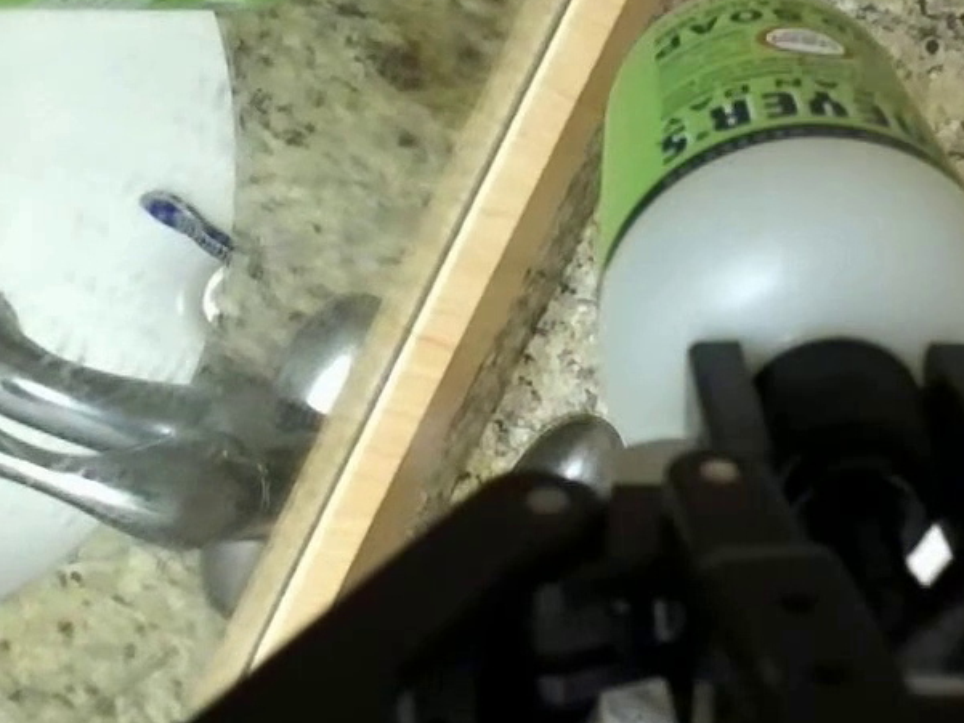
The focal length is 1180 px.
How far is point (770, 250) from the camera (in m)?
0.170
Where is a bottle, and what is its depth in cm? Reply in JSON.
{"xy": [796, 233], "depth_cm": 17.0}
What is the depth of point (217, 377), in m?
0.535
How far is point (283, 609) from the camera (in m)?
0.374
